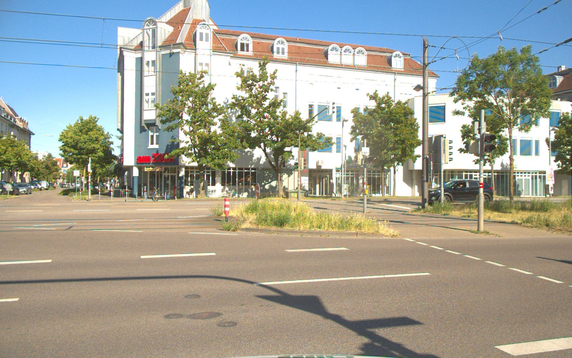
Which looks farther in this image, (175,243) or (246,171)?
(246,171)

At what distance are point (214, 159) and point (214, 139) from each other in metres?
1.51

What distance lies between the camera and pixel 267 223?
13812 mm

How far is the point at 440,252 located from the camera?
10279 millimetres

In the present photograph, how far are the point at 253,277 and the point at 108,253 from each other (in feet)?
12.7

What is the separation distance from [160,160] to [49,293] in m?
40.7

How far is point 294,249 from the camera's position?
34.2 ft

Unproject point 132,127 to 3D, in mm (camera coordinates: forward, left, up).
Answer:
(47332, 15614, 4525)

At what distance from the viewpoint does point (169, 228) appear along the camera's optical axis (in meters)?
14.7

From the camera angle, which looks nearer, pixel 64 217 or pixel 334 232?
pixel 334 232

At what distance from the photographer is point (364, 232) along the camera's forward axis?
42.2 feet

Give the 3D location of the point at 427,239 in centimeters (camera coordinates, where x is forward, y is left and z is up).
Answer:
(1254, -357, -156)

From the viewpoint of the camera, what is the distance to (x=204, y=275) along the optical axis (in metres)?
7.57

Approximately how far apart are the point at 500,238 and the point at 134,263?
9.37 metres

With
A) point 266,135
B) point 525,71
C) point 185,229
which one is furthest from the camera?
point 266,135

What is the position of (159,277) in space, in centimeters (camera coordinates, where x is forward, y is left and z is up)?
(741, 203, -149)

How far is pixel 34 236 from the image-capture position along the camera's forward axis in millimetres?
12566

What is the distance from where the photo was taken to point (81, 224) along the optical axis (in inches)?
644

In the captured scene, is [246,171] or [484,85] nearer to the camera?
[484,85]

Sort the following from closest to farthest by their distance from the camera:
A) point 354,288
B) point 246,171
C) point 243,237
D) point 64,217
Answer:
point 354,288
point 243,237
point 64,217
point 246,171

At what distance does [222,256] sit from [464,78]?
19.6 metres

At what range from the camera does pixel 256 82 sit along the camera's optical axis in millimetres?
44607

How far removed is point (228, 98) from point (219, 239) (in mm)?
37710
